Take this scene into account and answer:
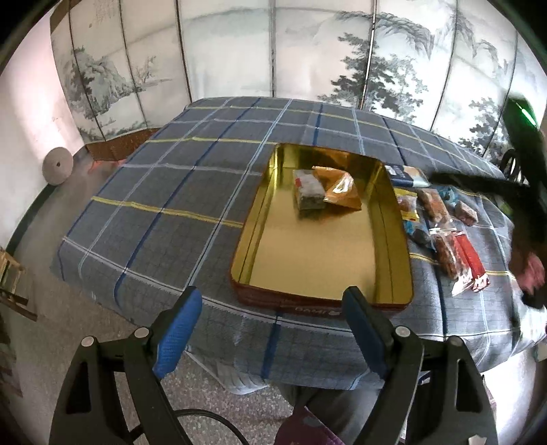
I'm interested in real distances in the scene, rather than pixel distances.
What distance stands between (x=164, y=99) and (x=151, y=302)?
1.402m

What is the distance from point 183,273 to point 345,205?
0.758 feet

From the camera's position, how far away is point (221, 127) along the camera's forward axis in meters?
0.466

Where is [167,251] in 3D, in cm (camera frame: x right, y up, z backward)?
(-13.8, -2.5, -25.0)

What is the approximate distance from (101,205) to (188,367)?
0.681 m

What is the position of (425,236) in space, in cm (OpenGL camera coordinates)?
(21.6, -0.5, -24.2)

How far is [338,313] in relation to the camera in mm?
186

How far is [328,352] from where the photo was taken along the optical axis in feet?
0.582

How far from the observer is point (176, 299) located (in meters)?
0.211

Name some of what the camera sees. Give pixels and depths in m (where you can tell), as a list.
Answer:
- plaid cloth [163, 191]: 0.323 m
- orange foil packet [341, 187]: 0.275 m
- painted folding screen [273, 50]: 0.795 m
- grey wrapped block [308, 193]: 0.271 m
- round stone disc [57, 166]
- gold-lined tin box [393, 246]: 0.231 m

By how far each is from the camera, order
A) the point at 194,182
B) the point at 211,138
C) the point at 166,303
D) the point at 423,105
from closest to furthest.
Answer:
the point at 166,303 < the point at 194,182 < the point at 211,138 < the point at 423,105

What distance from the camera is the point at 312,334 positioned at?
190mm

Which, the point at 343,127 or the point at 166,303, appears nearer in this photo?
the point at 166,303

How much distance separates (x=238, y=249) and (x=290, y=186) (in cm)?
16.4

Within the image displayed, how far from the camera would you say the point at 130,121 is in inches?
47.17

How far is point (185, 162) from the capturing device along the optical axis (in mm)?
374

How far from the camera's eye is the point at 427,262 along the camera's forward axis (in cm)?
23.1

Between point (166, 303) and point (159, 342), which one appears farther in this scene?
point (166, 303)
